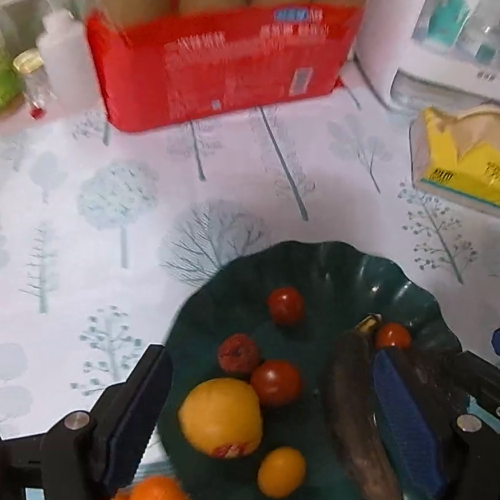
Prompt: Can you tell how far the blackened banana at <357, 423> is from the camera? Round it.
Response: About 21 centimeters.

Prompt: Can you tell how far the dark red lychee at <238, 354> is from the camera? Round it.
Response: About 24 centimeters.

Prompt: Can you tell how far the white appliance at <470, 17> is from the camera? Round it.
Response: About 33 centimeters.

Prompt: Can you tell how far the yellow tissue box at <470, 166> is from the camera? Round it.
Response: About 32 centimeters.

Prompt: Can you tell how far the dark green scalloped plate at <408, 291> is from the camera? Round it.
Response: About 28 centimeters.

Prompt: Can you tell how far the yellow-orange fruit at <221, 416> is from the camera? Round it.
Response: About 19 centimeters.

